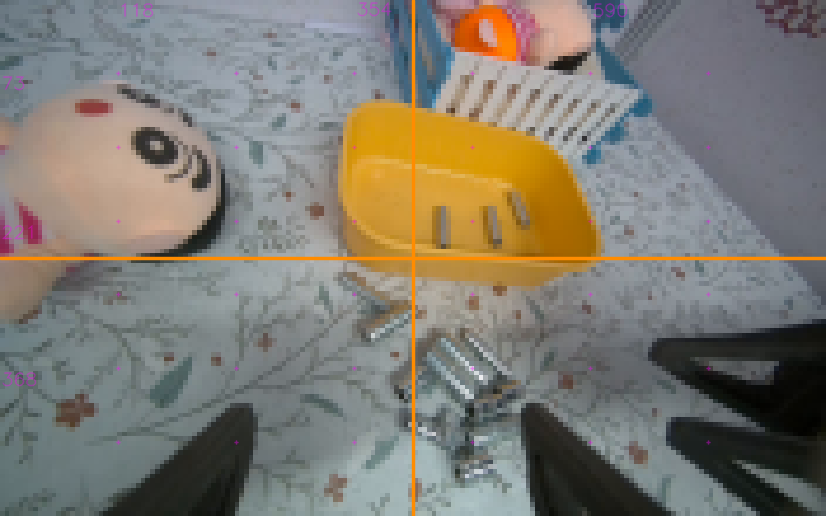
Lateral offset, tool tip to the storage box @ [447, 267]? 4.5 centimeters right
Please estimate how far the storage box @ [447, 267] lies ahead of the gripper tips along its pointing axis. 14.8 centimeters
